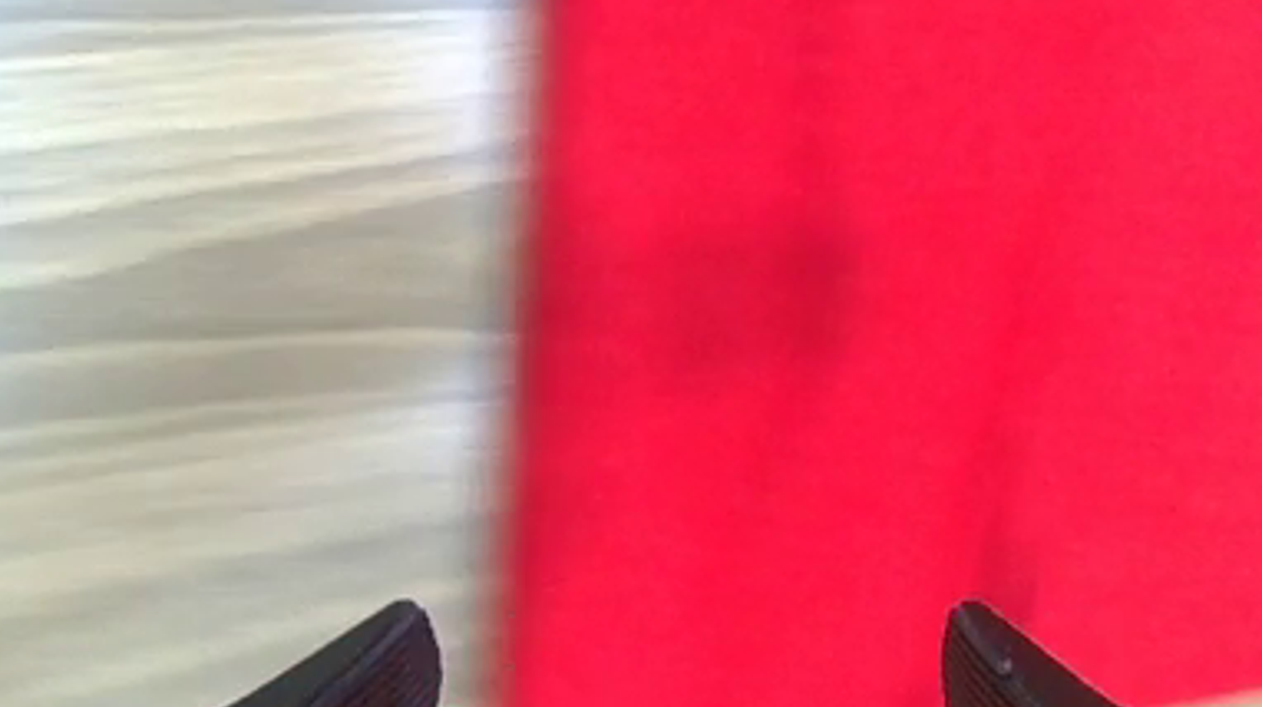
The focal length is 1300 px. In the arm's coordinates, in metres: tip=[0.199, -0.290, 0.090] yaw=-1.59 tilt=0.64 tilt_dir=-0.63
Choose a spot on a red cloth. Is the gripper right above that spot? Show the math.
Red cloth: at (1032, 28)
Spot straight below the gripper: (515, 412)
Error right in the image ≈ 0.097 m
Error up in the image ≈ 0.060 m
Image right, in the arm's axes = (cos(yaw), sin(yaw)) = (cos(-1.59), sin(-1.59)) = (-0.019, -1.000)
Image up, in the arm's axes = (-sin(yaw), cos(yaw)) = (1.000, -0.019)
Move = error right × image right + error up × image up = 0.097 × (-0.019, -1.000) + 0.060 × (1.000, -0.019) = (0.058, -0.098) m
Target = tip + move = (0.199, -0.290) + (0.058, -0.098) = (0.257, -0.388) m
Distance to move = √(0.058² + (-0.098)²) = 0.114 m
Lined up (within 0.02 m)? 0.114 ≥ 0.02, so no
